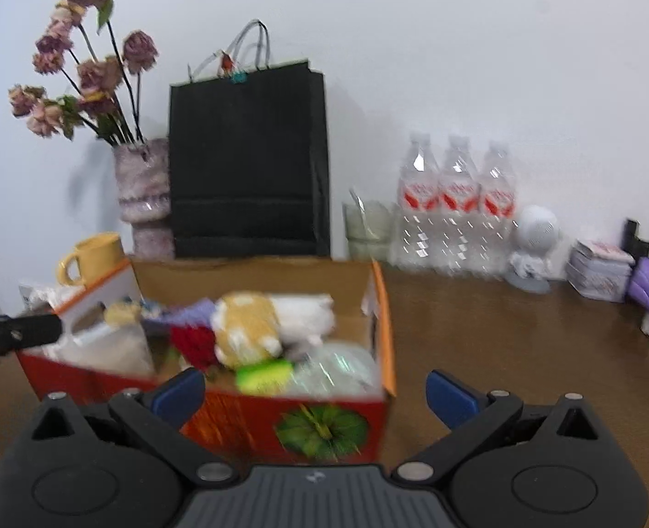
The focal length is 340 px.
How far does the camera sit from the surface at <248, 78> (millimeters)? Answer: The surface at <248, 78> sits about 445 millimeters away.
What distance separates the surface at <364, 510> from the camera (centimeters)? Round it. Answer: The depth is 4 centimeters.
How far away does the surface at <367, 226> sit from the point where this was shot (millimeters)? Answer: The depth is 538 millimeters.
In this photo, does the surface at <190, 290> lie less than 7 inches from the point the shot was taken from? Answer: no
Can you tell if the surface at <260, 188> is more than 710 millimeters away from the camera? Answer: no
